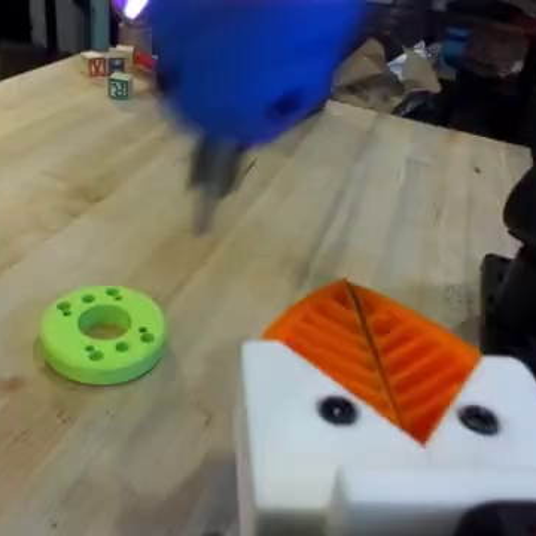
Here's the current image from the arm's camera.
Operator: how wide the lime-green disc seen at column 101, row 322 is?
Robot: 3.4 inches
